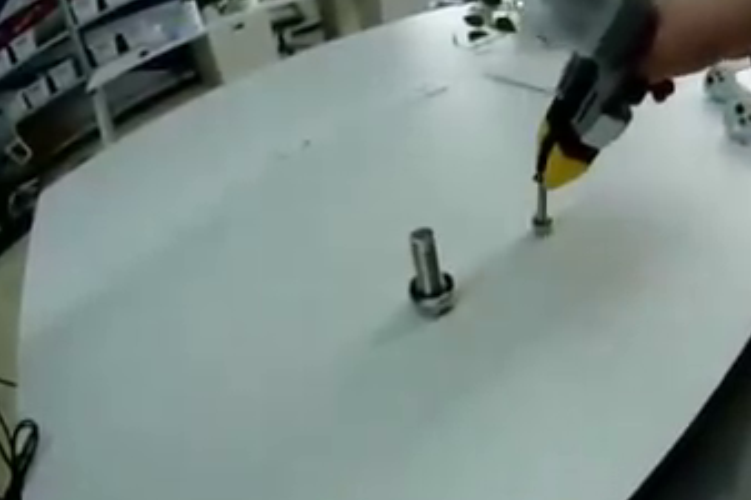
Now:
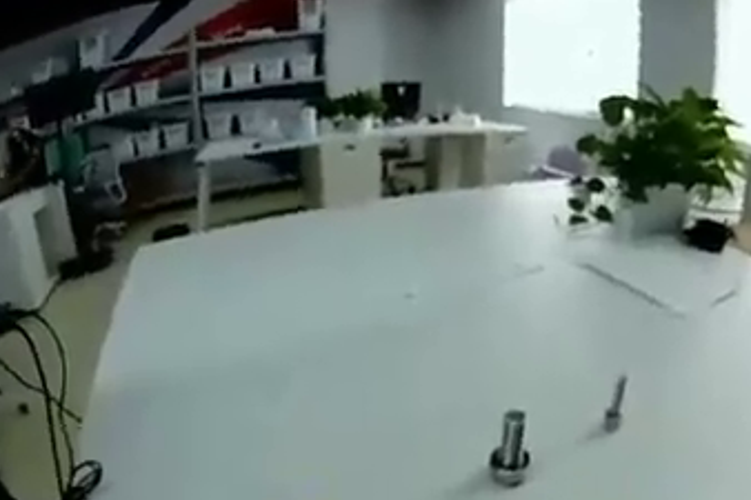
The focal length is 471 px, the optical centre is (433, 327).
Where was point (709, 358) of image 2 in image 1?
[641, 149]
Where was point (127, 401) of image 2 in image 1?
[51, 346]
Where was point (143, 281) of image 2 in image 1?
[47, 221]
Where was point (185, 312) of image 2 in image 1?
[90, 236]
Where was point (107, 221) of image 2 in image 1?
[19, 184]
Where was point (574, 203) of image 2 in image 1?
[472, 19]
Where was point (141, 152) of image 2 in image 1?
[33, 104]
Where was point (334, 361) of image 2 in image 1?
[237, 232]
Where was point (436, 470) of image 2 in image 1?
[355, 315]
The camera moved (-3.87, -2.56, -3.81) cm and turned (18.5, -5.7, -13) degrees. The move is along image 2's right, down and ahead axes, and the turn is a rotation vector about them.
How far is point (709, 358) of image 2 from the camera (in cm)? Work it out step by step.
Match in image 1: (641, 149)
Lens distortion: too large to triangulate
Depth ≈ 54.9 cm
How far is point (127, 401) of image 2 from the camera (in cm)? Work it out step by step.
Match in image 1: (51, 346)
Lens distortion: too large to triangulate
Depth ≈ 48.8 cm
